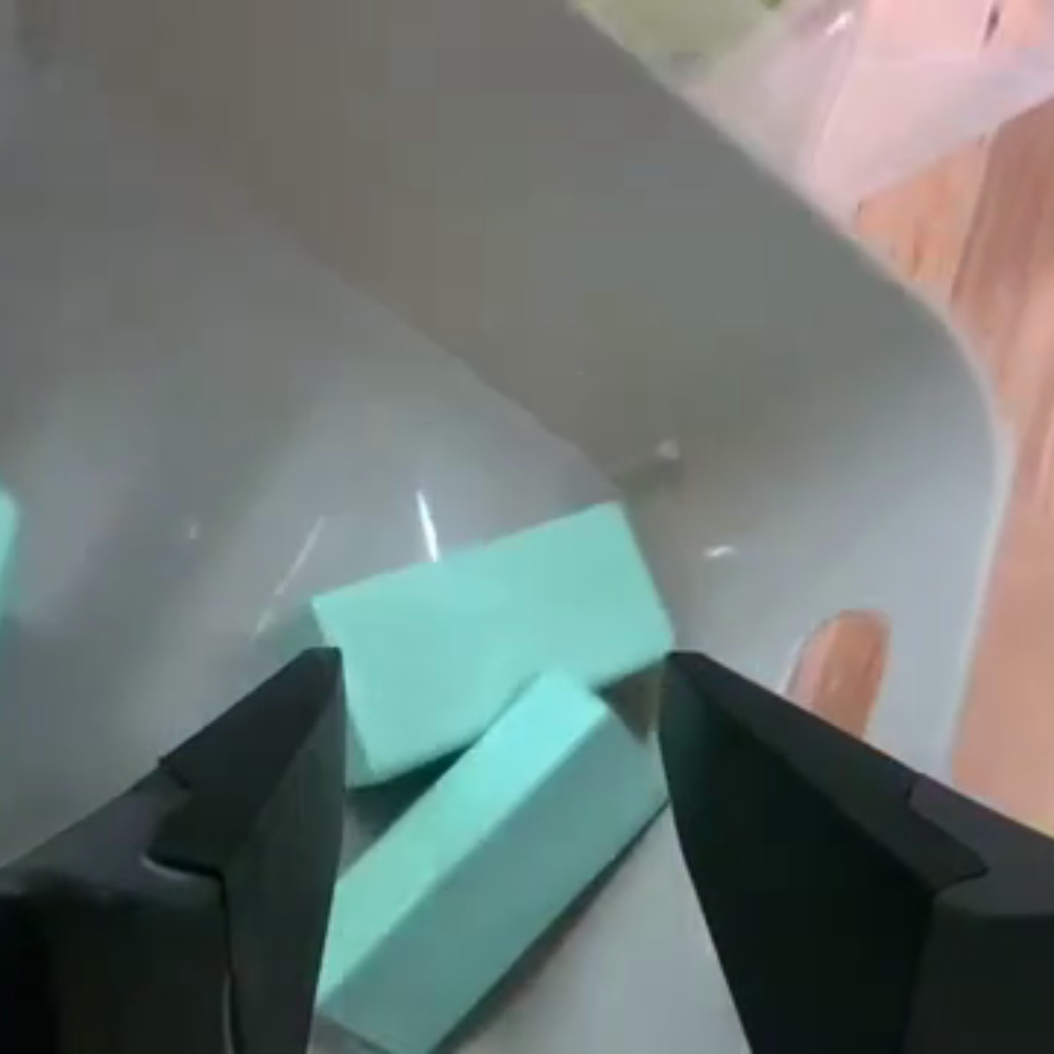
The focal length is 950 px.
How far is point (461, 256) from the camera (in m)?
0.184
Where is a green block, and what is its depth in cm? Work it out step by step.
Pixel: (452, 628)
Edge pixels: (459, 552), (508, 699)
Size in pixels = sqrt((508 - 459)^2 + (699 - 552)^2) = 155 px
Real size ≈ 2.5 cm
Distance = focal length * real size / size in pixels = 950 * 2.5 / 155 = 15.3 cm
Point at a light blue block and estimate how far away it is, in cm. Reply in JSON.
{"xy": [543, 800], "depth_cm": 14.4}
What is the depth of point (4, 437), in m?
0.157
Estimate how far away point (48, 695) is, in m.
0.151
